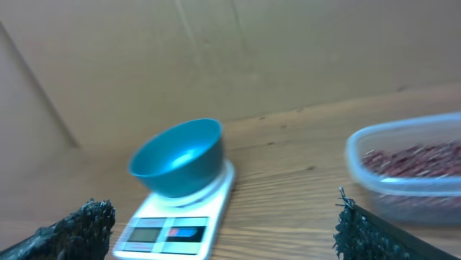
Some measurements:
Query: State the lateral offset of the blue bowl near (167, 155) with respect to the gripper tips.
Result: Left: 12.3 centimetres.
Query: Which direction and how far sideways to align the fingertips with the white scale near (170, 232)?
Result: Left: 8.6 centimetres.
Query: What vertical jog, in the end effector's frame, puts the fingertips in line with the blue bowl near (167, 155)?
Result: Down: 16.9 centimetres.
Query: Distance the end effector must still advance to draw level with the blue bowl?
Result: 32.7 centimetres.
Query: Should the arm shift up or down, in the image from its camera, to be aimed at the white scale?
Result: Down.
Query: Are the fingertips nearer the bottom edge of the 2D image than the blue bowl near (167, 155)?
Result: Yes.
